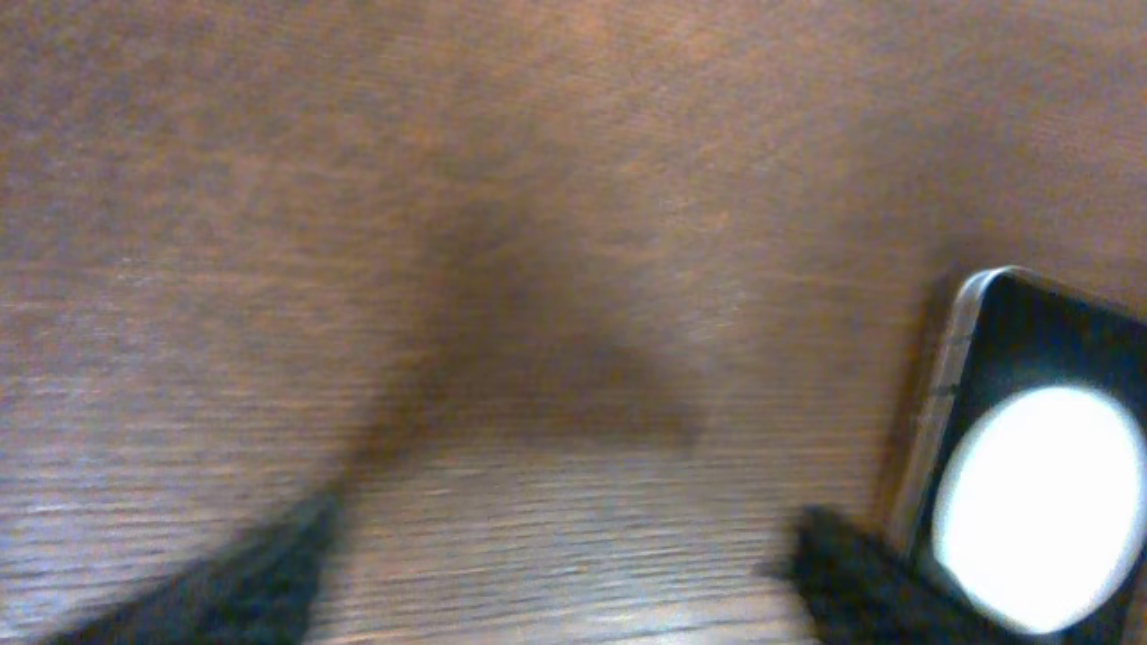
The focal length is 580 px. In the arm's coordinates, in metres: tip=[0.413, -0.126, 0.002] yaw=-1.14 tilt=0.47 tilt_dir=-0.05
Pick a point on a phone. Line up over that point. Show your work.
Phone: pixel (1017, 525)
Spot straight below the gripper: (553, 501)
Error right in the image ≈ 0.105 m
Error up in the image ≈ -0.012 m
Image right, in the arm's axes = (cos(yaw), sin(yaw)) = (cos(-1.14), sin(-1.14)) = (0.418, -0.909)
Image up, in the arm's axes = (-sin(yaw), cos(yaw)) = (0.909, 0.418)
Move = error right × image right + error up × image up = 0.105 × (0.418, -0.909) + (-0.012) × (0.909, 0.418) = (0.033, -0.100) m
New position = tip + move = (0.413, -0.126) + (0.033, -0.100) = (0.446, -0.226) m
Distance to move = √(0.033² + (-0.100)²) = 0.105 m
Lined up before moving (within 0.02 m)? 0.105 ≥ 0.02, so no
